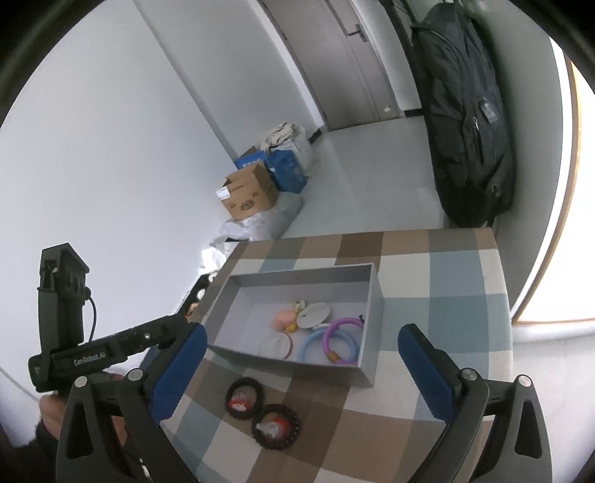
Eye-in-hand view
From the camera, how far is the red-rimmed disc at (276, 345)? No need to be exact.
25 centimetres
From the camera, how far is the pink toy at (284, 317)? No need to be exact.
25 centimetres
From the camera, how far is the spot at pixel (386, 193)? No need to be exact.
109 centimetres
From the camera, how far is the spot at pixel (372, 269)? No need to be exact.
19 centimetres
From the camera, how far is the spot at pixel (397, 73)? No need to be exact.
149 centimetres
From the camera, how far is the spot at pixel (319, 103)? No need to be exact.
206 centimetres
